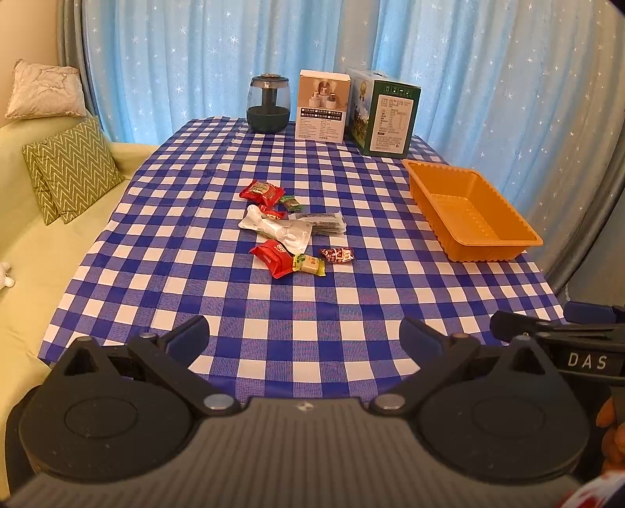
Straight-line distance, the tabletop located at x=313, y=313 to the yellow-green candy located at x=309, y=265? Answer in centimetres. Return JSON.
Answer: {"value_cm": 7.1}
depth from camera for the yellow-green candy located at x=309, y=265
Answer in centimetres. Return JSON.
Answer: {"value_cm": 39.0}
Could you estimate how far the dark red candy located at x=338, y=255 is from the camera? Answer in centimetres. Return JSON.
Answer: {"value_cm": 40.8}
how far between the dark red candy located at x=338, y=255 and the white pouch located at x=279, y=231
Answer in centimetres. Return JSON.
Answer: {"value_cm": 9.3}
What depth would a depth sensor at the camera report for the spot at pixel x=259, y=127? Answer in centimetres. Return JSON.
Answer: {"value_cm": 76.7}
Compared to the tabletop located at x=313, y=313, how much farther from the lens is the white pouch located at x=279, y=231? Answer in centimetres. Return JSON.
Answer: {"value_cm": 8.4}
